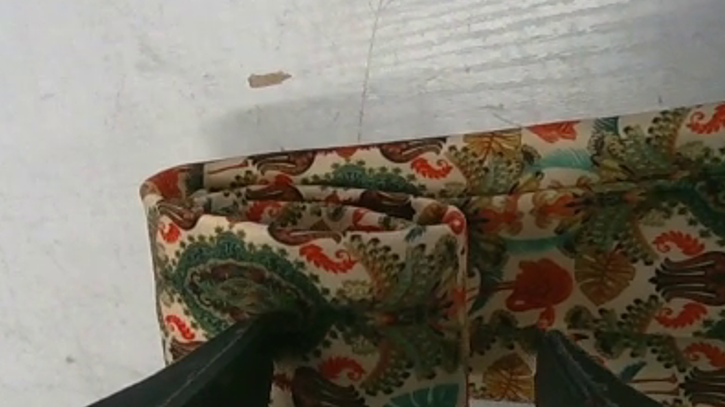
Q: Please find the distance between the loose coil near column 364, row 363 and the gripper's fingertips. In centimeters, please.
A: 1.5 centimeters
